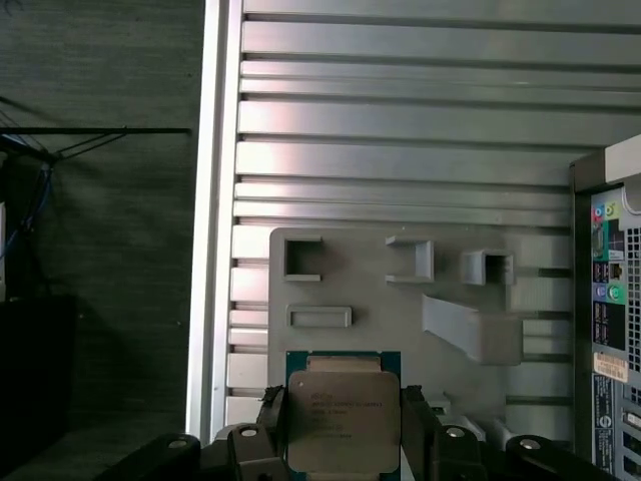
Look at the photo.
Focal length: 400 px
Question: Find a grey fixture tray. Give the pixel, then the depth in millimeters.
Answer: (402, 301), 364 mm

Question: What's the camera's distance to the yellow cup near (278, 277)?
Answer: I'd need a view that shows the yellow cup, and this one doesn't.

